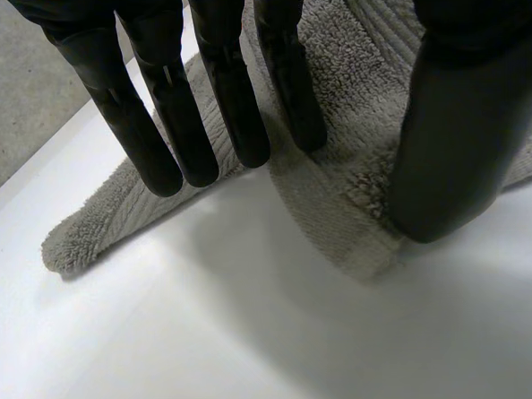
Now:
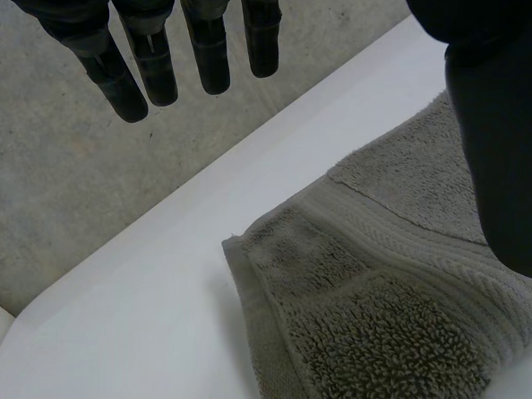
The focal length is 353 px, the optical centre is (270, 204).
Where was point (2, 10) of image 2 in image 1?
out of view
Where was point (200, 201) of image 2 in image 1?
[27, 184]
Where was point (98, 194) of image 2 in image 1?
out of view
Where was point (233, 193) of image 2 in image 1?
[58, 166]
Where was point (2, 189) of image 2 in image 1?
out of view
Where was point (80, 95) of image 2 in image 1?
out of view
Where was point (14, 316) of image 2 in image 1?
out of view
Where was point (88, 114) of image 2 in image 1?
out of view
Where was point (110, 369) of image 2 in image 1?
out of view
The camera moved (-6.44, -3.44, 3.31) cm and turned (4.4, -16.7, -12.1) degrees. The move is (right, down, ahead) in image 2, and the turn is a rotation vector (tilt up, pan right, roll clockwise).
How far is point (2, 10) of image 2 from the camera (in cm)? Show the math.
Match in image 1: out of view, so can't triangulate
Estimated depth: about 48.3 cm
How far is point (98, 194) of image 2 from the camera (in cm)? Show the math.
Match in image 1: out of view, so can't triangulate
Estimated depth: about 58.3 cm
